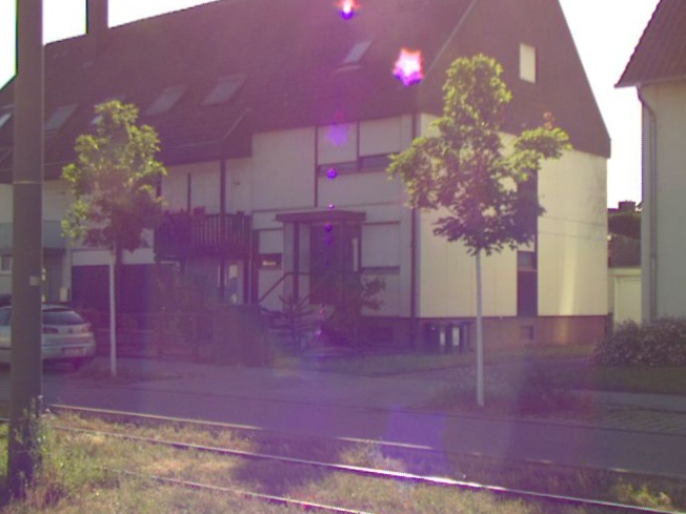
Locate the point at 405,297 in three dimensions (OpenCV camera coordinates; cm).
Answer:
(161, 103, 2731)

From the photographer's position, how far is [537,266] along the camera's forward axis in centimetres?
3192

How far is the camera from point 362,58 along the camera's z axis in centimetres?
2969

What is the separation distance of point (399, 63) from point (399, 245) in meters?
4.93

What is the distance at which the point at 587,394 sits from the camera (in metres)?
15.0

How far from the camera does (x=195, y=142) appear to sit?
101 feet

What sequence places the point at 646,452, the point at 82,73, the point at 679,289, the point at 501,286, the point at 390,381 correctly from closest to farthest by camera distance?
the point at 646,452 < the point at 390,381 < the point at 679,289 < the point at 501,286 < the point at 82,73

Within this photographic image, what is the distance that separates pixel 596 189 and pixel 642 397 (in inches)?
800

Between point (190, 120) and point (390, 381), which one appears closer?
point (390, 381)

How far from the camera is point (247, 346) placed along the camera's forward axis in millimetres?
23729

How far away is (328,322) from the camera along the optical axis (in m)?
26.7

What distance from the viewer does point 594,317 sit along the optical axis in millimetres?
35081

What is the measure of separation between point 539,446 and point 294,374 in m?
10.1

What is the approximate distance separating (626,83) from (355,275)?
904 centimetres

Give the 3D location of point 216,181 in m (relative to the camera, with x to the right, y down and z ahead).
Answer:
(-3.89, -2.26, 32.03)

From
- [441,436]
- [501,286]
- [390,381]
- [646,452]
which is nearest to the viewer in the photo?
[646,452]

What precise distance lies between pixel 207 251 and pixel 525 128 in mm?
16845

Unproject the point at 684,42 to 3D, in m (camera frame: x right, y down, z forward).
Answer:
(7.36, -4.50, 22.96)

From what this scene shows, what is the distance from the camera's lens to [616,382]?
57.2 ft

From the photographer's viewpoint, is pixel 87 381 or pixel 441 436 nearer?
pixel 441 436

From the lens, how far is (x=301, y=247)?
29151 millimetres

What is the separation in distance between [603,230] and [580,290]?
8.65ft

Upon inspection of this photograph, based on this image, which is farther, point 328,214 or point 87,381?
point 328,214
